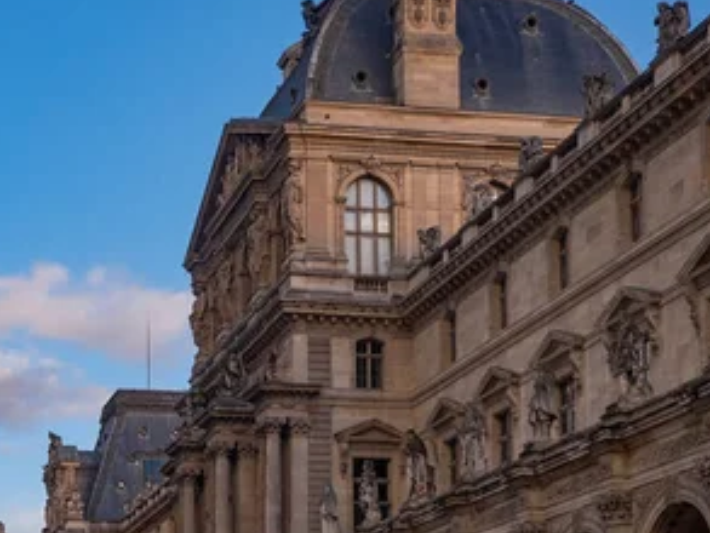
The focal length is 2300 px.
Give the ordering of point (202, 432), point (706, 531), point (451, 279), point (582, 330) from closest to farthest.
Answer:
point (706, 531), point (582, 330), point (451, 279), point (202, 432)

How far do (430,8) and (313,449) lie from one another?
14.2 m

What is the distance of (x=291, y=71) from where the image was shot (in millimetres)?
77205

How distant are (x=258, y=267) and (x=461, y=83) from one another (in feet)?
28.6

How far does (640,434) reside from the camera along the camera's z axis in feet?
137

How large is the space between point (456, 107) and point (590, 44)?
581cm

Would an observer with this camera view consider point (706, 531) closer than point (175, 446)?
Yes

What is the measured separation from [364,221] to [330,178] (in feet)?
5.54

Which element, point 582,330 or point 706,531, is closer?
point 706,531

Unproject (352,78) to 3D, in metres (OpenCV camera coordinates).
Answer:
(-0.08, -5.75, 70.65)

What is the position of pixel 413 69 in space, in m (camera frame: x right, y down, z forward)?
(1.76, -6.02, 70.45)

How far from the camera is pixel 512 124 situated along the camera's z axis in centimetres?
7044

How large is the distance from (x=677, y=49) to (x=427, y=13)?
81.5 feet

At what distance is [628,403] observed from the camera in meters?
43.2

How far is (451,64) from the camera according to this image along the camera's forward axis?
70766mm

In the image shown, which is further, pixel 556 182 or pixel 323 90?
pixel 323 90

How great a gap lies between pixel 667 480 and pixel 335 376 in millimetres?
28000

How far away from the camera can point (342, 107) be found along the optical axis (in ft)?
228

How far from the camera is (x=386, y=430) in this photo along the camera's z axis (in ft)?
223

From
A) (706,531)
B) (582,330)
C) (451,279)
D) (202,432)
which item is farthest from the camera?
(202,432)

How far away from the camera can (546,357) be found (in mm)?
55031

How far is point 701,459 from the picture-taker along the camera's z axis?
126 feet

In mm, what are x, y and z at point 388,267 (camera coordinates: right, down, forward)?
(1013, 37, 68989)
